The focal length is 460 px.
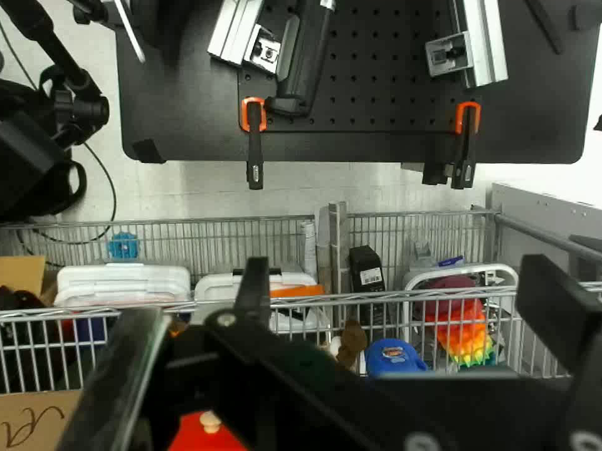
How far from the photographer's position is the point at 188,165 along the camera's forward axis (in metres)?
1.310

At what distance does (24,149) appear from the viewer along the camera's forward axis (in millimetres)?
251

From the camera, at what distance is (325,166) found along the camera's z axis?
1.353 m

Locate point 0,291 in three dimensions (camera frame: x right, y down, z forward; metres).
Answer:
(-0.622, 0.138, 0.975)

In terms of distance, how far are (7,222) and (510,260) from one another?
1298 mm

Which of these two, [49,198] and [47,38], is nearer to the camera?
[47,38]

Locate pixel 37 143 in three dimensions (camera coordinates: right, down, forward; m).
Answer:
(-0.143, -0.045, 0.255)

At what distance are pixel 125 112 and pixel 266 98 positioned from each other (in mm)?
168

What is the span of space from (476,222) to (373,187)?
32.3cm

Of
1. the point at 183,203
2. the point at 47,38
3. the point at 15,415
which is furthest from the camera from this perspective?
the point at 183,203

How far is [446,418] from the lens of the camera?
87 millimetres

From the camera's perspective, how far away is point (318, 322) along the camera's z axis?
3.243ft

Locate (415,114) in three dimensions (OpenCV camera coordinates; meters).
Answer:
(0.144, -0.140, 0.574)

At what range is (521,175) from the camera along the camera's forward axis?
139.5cm

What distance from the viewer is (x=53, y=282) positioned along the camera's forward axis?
1063 mm

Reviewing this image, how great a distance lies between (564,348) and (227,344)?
10.0 cm

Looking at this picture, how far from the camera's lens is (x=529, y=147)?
0.602m

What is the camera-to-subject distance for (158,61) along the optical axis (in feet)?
1.787

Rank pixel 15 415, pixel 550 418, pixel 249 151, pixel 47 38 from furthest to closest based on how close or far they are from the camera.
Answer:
pixel 15 415 → pixel 249 151 → pixel 47 38 → pixel 550 418

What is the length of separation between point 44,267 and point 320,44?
0.826 m

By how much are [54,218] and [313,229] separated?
2.365 feet

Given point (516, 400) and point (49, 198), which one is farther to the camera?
point (49, 198)

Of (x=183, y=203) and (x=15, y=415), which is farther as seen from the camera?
(x=183, y=203)
